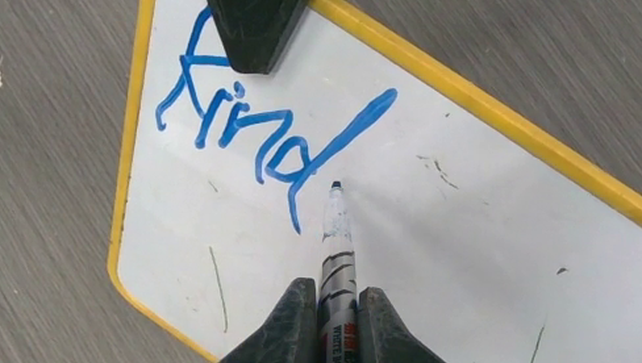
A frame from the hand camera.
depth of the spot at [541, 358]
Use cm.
19.2 centimetres
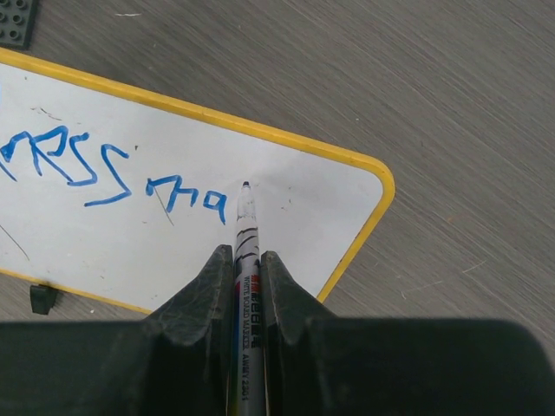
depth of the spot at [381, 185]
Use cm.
19.4 centimetres
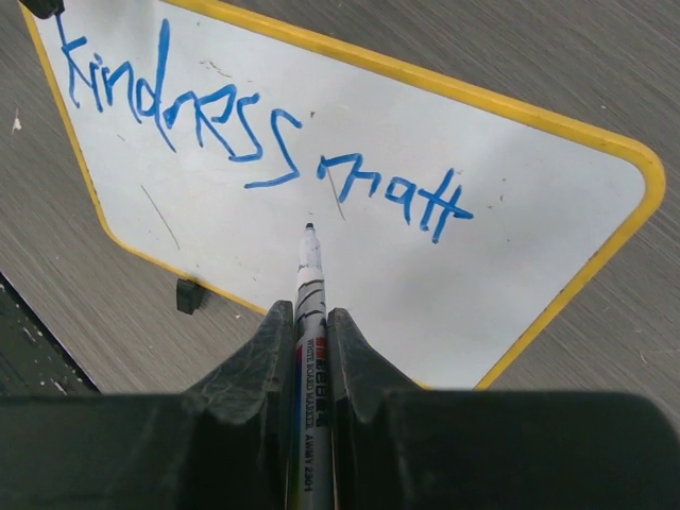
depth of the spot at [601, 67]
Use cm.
35.0 centimetres
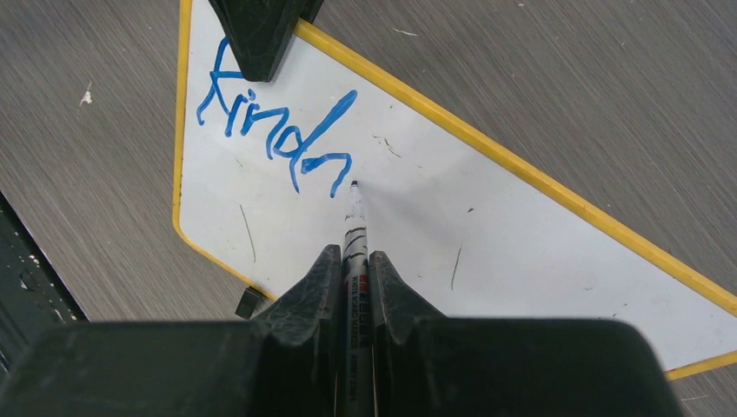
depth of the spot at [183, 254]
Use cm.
31.8 centimetres
